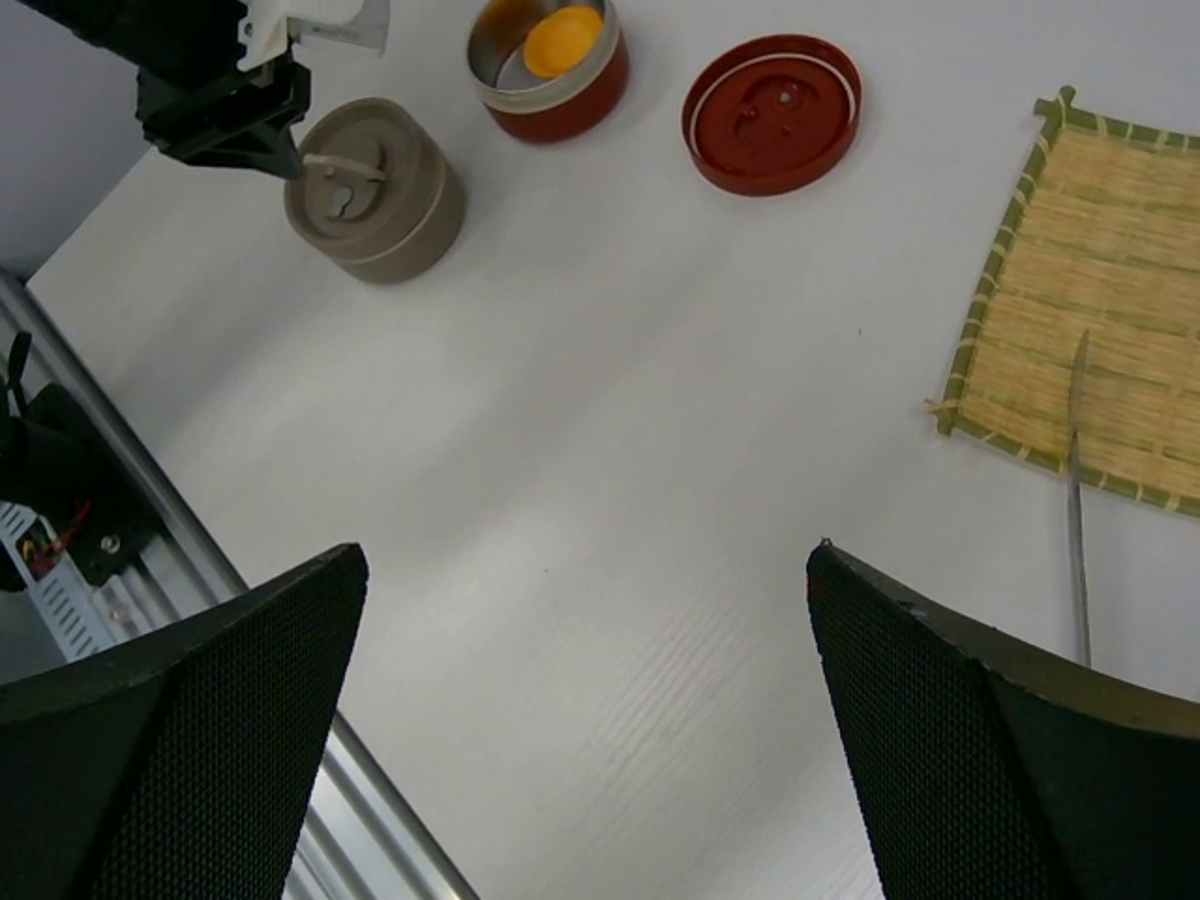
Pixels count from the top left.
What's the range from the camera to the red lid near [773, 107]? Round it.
50 centimetres.
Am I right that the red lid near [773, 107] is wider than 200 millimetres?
No.
